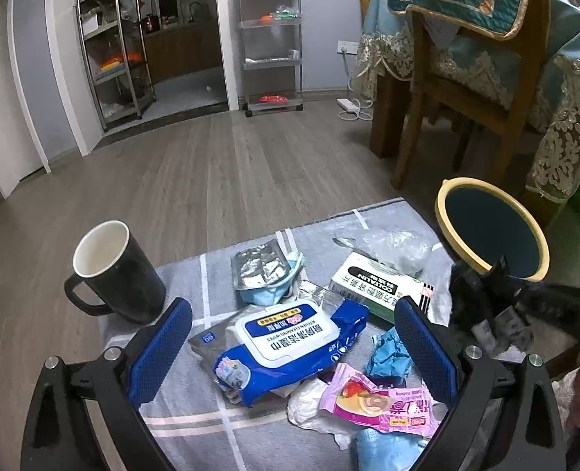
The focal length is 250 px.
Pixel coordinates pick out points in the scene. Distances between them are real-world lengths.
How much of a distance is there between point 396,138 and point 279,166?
48.8 cm

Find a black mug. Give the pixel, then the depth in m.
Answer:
(119, 274), 0.213 m

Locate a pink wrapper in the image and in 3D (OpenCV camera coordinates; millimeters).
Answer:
(378, 405), at (79, 154, 179)

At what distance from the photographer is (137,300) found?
24.8 centimetres

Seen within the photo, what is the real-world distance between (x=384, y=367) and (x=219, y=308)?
7.91 inches

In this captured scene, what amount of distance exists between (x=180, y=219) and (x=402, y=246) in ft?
2.222

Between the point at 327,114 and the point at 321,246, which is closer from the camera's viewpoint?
the point at 321,246

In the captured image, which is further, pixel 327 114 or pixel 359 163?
pixel 327 114

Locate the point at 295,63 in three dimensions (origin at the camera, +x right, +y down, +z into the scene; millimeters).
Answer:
(30, -947, 1152)

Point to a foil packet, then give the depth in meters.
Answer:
(259, 267), 0.293 meters

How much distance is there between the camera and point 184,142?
3.816 ft

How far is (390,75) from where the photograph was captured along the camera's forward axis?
69.8cm

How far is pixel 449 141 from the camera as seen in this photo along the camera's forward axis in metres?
1.135

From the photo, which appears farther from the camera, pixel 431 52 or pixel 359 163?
pixel 359 163

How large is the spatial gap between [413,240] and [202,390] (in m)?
0.305

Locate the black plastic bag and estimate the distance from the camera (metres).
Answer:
(472, 291), 0.191 metres

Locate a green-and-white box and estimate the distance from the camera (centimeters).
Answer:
(373,287), 27.2 centimeters

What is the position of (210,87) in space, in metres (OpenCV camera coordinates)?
(-0.762, -1.407, 2.024)

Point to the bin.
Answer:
[443,209]

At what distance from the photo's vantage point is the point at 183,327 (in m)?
0.098

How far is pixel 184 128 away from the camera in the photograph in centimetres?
130.4

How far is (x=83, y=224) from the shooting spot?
2.519 ft

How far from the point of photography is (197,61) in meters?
2.449
